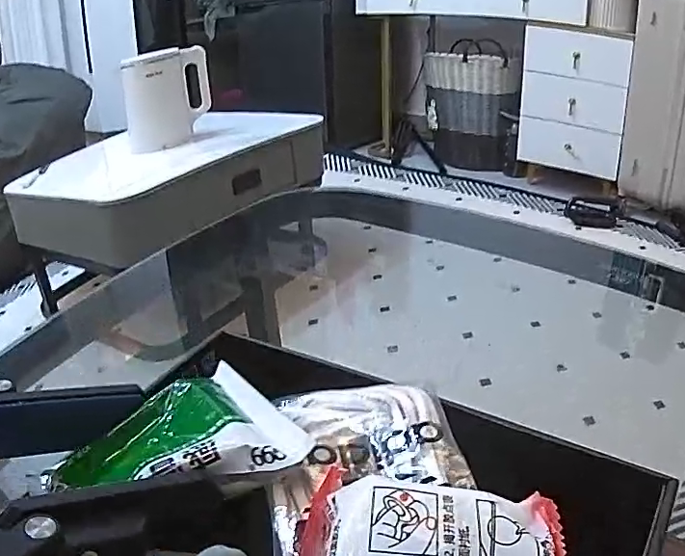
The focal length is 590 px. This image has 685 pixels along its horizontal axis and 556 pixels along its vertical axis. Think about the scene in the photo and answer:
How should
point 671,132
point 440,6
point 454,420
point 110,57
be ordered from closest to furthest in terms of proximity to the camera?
point 454,420, point 671,132, point 440,6, point 110,57

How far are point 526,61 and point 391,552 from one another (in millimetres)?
1935

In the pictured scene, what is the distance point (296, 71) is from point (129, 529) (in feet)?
7.682

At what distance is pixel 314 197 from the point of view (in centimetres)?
61.6

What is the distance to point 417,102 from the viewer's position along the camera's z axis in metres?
2.381

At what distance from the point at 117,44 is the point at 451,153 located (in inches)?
78.96

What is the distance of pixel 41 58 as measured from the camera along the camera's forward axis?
3140 mm

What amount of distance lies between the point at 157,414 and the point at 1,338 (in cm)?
145.0

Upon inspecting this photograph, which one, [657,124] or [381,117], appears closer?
[657,124]

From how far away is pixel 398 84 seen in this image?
92.82 inches

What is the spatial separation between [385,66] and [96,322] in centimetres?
208.7

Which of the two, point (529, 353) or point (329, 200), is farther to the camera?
point (329, 200)

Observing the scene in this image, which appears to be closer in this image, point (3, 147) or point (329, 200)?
point (329, 200)

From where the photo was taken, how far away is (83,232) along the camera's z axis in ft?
3.603

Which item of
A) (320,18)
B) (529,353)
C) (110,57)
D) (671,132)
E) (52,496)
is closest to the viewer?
(52,496)

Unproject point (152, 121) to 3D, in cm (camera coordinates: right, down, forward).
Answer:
(-42.5, -36.8, 125.7)

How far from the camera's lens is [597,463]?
15.1cm

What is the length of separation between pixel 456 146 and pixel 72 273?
1357 mm

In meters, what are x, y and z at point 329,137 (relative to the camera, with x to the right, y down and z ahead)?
(-0.064, -0.561, 2.305)

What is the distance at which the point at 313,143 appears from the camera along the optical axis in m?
1.342

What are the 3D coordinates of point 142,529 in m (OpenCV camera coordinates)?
(-0.046, 0.052, 0.116)

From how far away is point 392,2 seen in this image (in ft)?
6.415

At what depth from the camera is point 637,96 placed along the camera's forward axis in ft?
5.158
